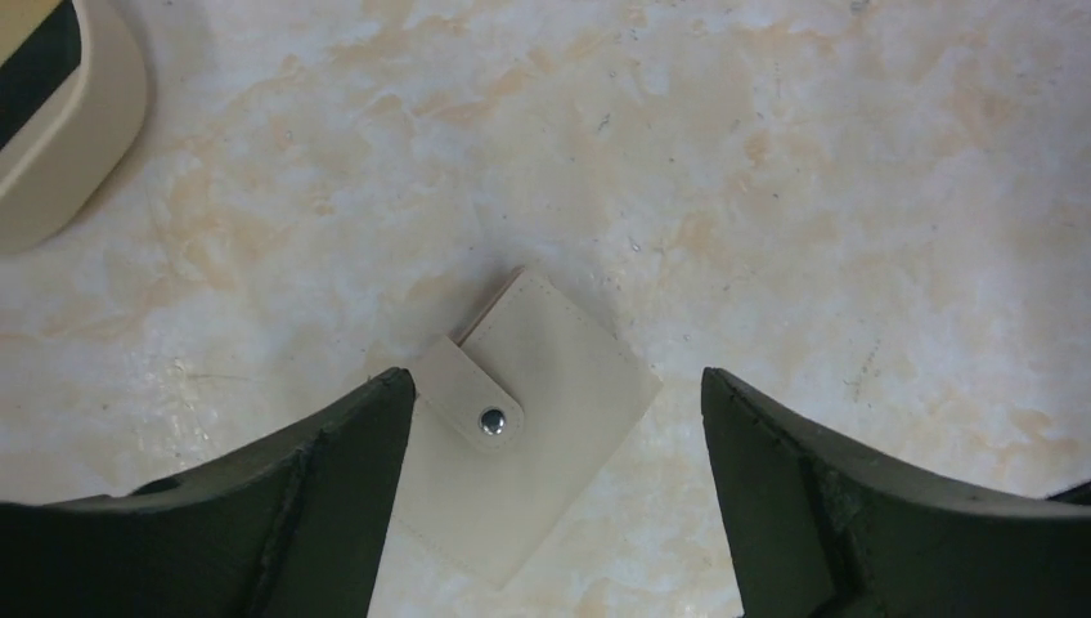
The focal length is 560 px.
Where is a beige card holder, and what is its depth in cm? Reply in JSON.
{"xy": [539, 372], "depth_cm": 20.7}
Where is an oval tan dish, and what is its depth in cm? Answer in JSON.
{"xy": [73, 83], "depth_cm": 15.2}
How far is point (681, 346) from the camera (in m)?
0.242
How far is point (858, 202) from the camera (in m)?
0.260
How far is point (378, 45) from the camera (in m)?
0.208
